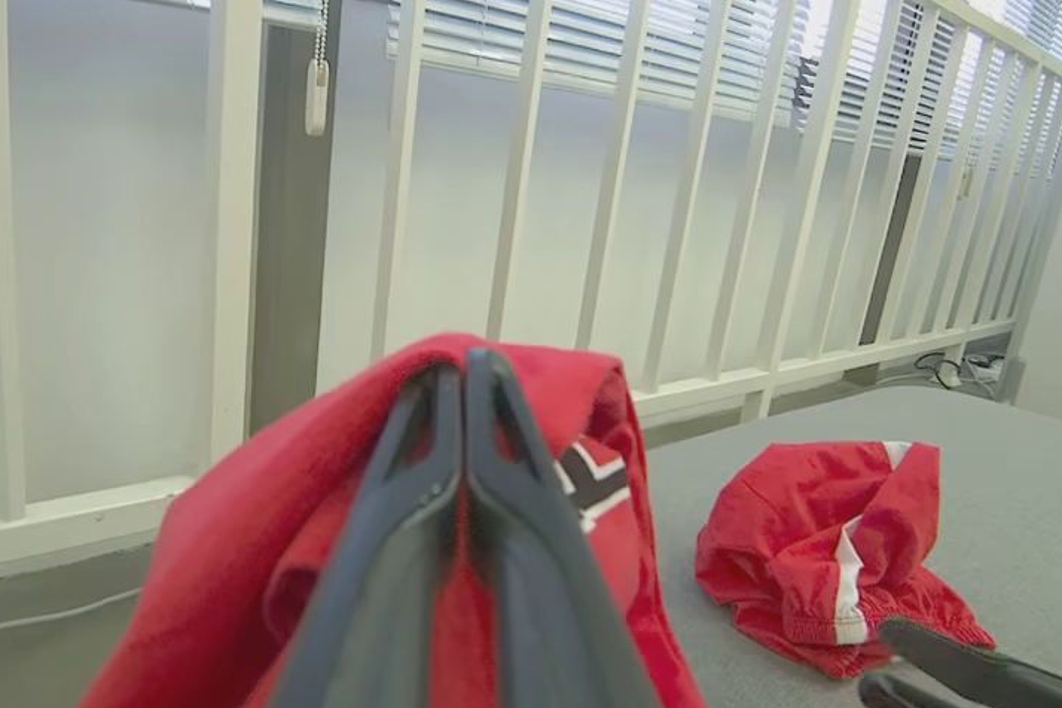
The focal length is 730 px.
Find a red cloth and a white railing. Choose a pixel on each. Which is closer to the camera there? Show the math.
Red cloth: pixel (823, 525), depth ≈ 49.8 cm
White railing: pixel (961, 265), depth ≈ 213.6 cm
Depths: 49.8 < 213.6
Answer: red cloth
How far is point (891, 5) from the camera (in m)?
1.43
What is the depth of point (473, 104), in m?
1.07
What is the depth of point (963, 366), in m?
2.35
